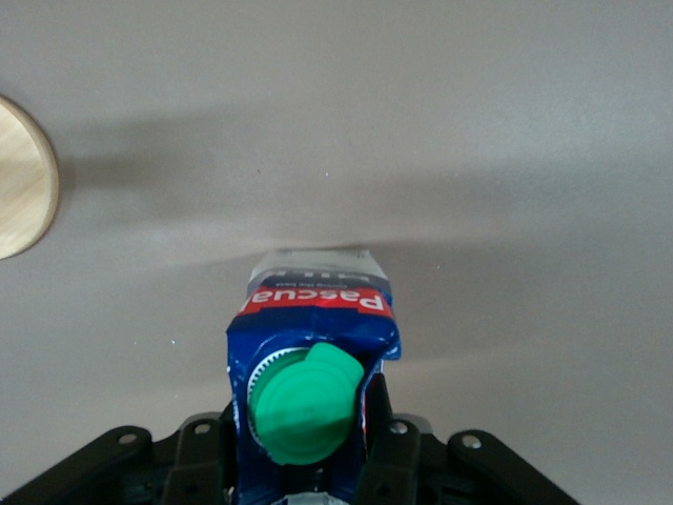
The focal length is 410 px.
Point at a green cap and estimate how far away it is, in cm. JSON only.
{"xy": [305, 405], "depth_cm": 11.2}
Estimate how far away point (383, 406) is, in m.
0.131
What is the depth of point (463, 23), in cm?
28.0
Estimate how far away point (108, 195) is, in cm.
29.8
